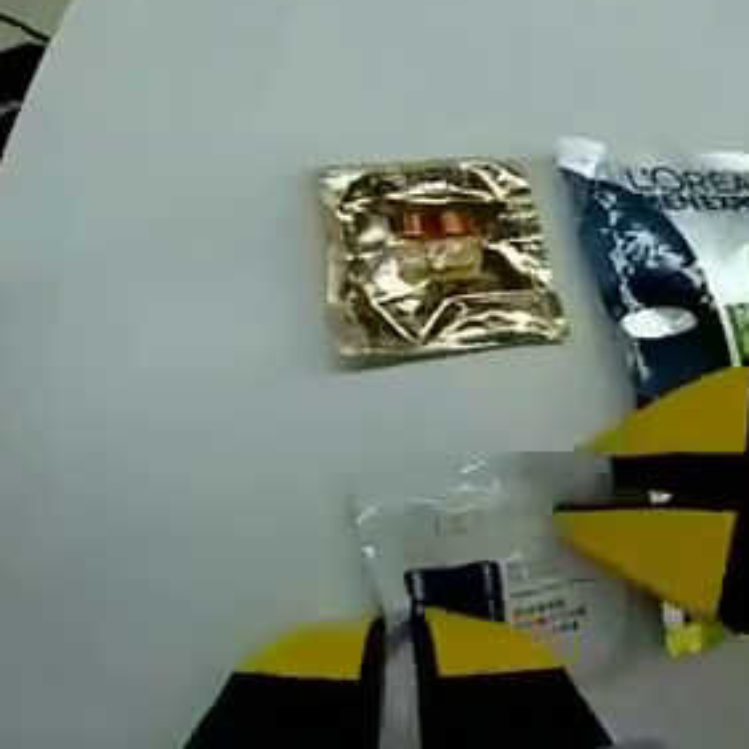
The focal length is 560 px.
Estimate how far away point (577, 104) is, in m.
0.18
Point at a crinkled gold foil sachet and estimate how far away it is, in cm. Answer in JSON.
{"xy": [434, 256], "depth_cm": 15.3}
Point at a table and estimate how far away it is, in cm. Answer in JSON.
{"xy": [389, 6], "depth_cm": 19.4}
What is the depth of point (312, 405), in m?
0.14
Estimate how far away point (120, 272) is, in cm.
14.9
